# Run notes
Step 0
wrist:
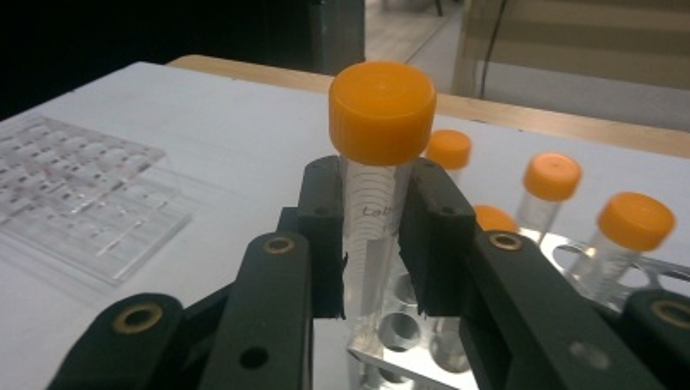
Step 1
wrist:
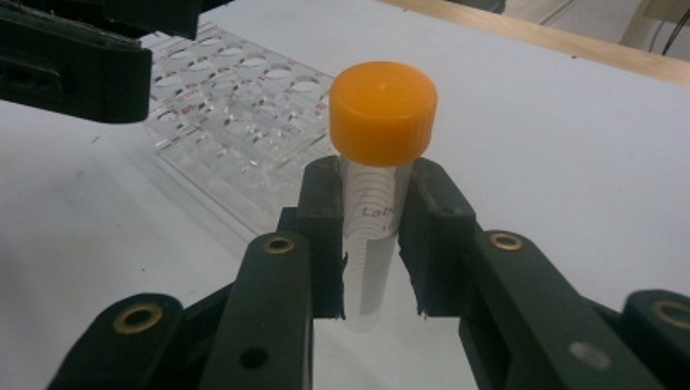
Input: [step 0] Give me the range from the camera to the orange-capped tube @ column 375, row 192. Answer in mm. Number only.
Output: 73
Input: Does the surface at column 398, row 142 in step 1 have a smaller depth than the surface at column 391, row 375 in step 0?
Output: Yes.
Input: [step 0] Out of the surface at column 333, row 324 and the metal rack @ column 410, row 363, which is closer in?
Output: metal rack @ column 410, row 363
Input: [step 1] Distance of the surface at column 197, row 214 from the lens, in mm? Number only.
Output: 244
